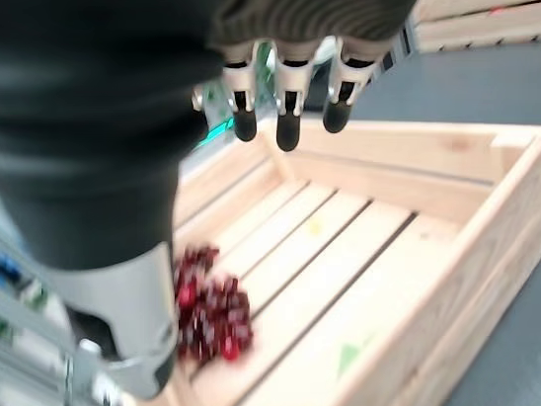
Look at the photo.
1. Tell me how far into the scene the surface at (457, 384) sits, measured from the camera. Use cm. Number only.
24.7
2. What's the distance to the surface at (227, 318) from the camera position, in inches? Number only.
12.7
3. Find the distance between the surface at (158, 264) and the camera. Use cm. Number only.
7.1
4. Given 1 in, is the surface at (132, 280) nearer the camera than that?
no
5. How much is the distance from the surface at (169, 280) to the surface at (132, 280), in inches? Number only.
0.5
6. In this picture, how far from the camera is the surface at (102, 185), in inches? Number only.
2.1
